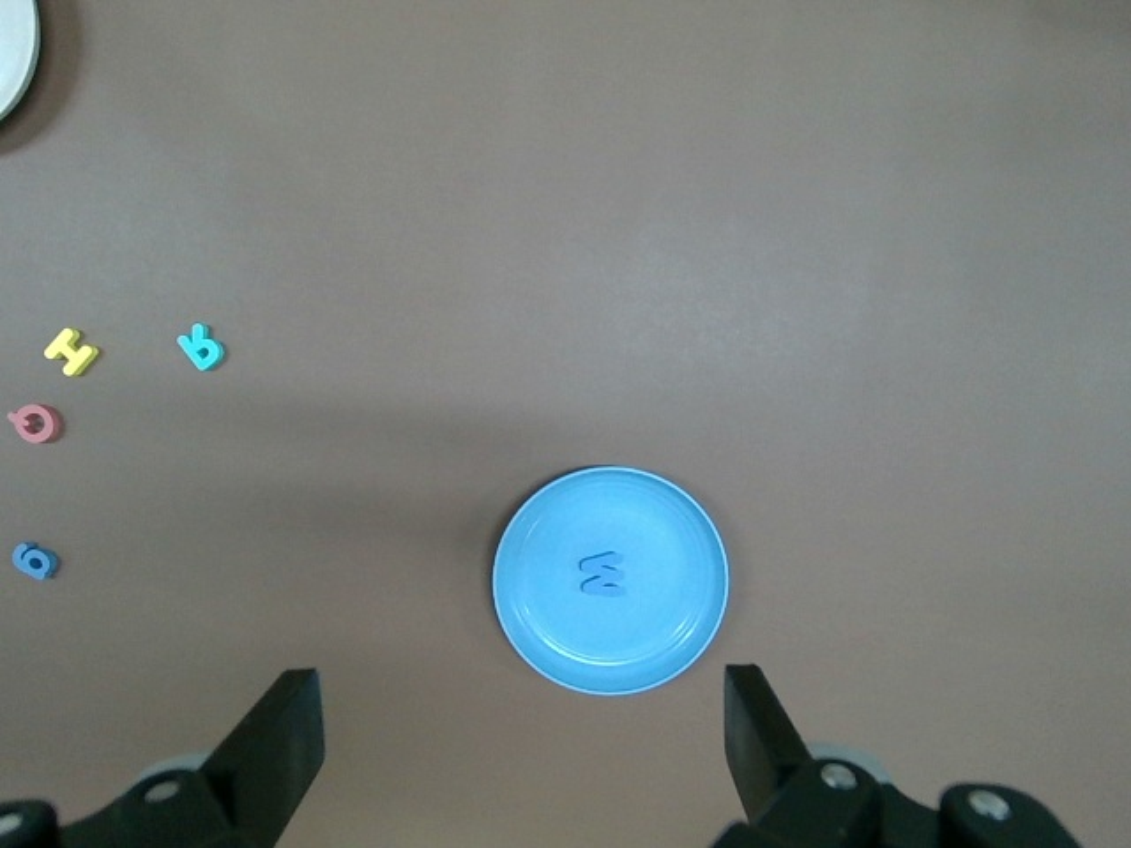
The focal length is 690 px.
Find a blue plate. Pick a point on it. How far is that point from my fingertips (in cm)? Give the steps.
Where the fingertips would meet: at (524, 675), depth ≈ 16.4 cm
Blue plate: at (610, 560), depth ≈ 58.8 cm
Ahead = object depth - fingertip depth = 58.8 - 16.4 = 42.4 cm
Right of the fingertips ≈ 4.6 cm
Down from the fingertips ≈ 5.5 cm
Straight-line distance = sqrt(ahead^2 + right^2 + down^2) = sqrt(42.4^2 + 4.6^2 + 5.5^2) = 43.0 cm
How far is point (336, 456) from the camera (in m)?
0.585
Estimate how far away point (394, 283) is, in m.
0.570
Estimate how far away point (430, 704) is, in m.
0.609
